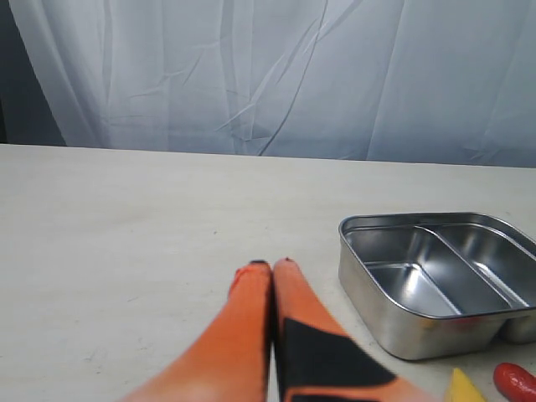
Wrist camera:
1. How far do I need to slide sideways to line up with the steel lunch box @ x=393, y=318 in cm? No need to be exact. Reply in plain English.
For the fingers to line up with the steel lunch box @ x=393, y=318, the hand should shift 10 cm to the right.
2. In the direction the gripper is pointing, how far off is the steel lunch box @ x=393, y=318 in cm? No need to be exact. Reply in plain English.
The axial distance from the jaws to the steel lunch box @ x=393, y=318 is 18 cm.
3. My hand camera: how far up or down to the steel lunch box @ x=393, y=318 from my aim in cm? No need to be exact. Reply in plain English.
In the eye-in-hand camera, the up/down gap between the gripper's aim and the steel lunch box @ x=393, y=318 is 15 cm down.
